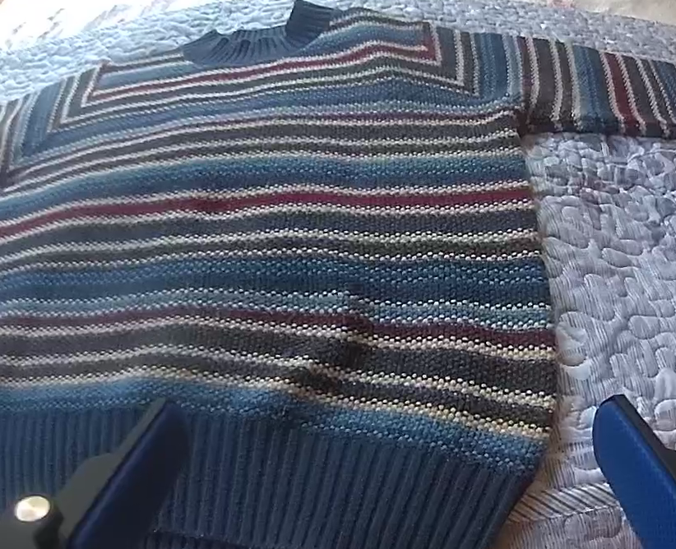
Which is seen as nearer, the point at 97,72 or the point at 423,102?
the point at 423,102

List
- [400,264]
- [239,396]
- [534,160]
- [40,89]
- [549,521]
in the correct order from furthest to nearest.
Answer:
[40,89] → [534,160] → [400,264] → [239,396] → [549,521]

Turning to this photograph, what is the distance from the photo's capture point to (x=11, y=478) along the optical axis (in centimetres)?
26.8

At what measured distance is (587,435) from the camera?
0.252 m

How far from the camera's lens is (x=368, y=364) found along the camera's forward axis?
306 mm

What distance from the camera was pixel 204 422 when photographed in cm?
28.7

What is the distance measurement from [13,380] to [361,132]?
34.8 centimetres

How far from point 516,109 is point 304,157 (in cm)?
19.2

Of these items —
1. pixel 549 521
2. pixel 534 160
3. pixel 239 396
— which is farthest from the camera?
pixel 534 160

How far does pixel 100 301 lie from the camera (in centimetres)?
35.1

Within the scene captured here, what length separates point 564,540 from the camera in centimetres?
22.6

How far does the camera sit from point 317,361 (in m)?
0.305

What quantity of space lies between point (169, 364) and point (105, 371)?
0.167ft

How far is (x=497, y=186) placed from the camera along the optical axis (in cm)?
35.9

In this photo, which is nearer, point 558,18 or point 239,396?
point 239,396

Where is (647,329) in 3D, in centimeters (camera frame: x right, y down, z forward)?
(20.2, 3.8, 28.6)

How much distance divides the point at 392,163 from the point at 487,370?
0.635 feet

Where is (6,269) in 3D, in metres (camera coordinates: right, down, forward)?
(-0.294, -0.002, 0.377)

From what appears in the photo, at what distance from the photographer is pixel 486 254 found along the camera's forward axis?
325 millimetres

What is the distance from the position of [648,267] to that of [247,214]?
0.307 m

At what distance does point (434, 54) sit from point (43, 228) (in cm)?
42.4

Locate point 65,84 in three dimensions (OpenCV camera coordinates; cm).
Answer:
(-36.6, -24.4, 56.3)

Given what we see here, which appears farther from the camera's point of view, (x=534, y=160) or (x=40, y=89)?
(x=40, y=89)
